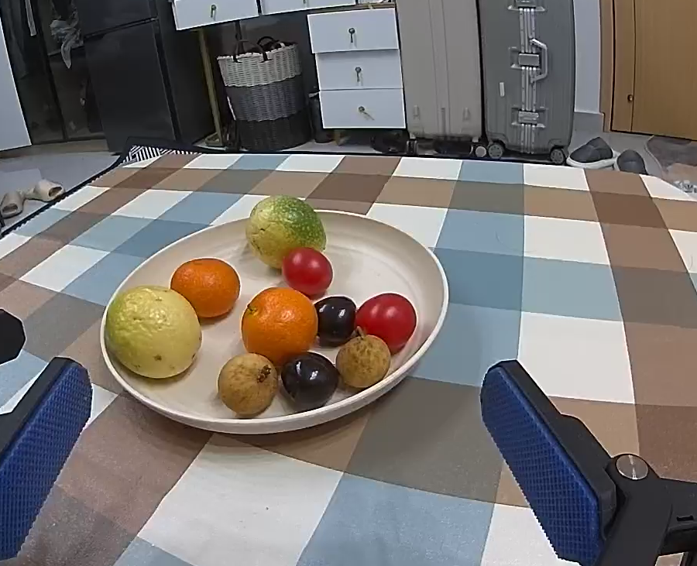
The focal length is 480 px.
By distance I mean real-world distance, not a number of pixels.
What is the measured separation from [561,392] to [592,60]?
6.918 ft

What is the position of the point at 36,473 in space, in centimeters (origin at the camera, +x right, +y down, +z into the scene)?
(-5.9, 4.0, 7.4)

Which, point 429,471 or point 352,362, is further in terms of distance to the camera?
point 352,362

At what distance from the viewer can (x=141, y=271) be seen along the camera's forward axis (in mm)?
291

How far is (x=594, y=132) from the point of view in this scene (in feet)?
6.12

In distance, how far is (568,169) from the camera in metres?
0.44

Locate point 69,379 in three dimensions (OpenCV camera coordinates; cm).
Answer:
(-6.3, 2.4, 9.4)

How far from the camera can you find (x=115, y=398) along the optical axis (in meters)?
0.23

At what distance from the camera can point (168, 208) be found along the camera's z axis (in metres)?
0.44

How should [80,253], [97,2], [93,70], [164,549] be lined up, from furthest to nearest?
[93,70] > [97,2] > [80,253] > [164,549]

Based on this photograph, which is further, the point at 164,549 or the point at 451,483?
the point at 451,483

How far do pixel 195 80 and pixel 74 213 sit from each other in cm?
183.8

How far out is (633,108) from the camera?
1.81 meters

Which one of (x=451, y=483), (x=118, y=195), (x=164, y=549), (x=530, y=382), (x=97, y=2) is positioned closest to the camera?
(x=530, y=382)

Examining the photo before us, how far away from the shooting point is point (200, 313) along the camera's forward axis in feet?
0.88

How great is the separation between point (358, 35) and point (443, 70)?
34.0 centimetres

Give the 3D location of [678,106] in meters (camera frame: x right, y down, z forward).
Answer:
(1.574, -0.753, 1.714)

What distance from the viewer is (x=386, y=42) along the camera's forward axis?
1.58m

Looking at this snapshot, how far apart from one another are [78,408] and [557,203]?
390mm

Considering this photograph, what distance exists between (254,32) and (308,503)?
235.5 cm

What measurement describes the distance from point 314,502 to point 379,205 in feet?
0.92

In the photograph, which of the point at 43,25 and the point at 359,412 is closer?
the point at 359,412

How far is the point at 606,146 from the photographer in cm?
151.2
